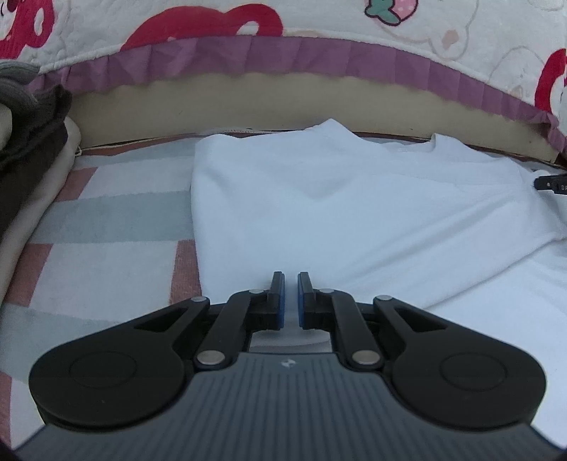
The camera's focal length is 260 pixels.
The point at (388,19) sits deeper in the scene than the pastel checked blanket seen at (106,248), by 5 centimeters.
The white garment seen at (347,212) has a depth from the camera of 21 centimeters.
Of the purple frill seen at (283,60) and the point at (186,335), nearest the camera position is the point at (186,335).
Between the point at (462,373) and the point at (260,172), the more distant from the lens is the point at (260,172).
